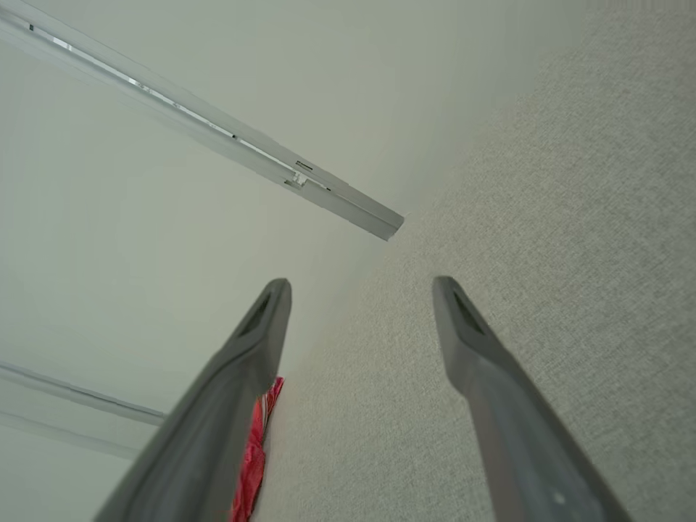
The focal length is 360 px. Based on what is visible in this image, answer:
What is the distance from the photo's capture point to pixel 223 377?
7.6 centimetres

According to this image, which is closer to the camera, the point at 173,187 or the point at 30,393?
the point at 173,187

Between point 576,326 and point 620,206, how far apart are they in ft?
0.228

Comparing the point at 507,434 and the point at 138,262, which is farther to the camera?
the point at 138,262

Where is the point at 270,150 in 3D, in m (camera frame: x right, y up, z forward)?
(-0.154, 0.220, 0.713)

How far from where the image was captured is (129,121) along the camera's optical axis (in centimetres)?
68.4

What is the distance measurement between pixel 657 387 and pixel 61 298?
1.196 meters

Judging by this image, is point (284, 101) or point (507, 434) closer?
point (507, 434)

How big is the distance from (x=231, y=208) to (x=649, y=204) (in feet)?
2.422

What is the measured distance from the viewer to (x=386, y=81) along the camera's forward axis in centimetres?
63.6

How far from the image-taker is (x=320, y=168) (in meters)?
0.732

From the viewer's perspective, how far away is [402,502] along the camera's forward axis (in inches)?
9.44

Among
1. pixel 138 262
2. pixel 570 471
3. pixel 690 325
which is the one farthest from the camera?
pixel 138 262

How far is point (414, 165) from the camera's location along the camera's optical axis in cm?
72.6

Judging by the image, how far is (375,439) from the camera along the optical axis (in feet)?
0.962

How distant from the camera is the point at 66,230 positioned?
82.2cm

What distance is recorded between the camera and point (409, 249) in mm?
393

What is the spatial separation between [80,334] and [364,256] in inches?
33.61

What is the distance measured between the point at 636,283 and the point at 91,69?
2.755 feet

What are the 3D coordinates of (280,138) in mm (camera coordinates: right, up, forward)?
(-130, 240, 698)

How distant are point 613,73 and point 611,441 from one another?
0.232m

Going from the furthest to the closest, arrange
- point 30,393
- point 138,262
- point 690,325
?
1. point 30,393
2. point 138,262
3. point 690,325

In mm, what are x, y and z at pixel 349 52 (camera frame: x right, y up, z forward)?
(4, 359, 612)
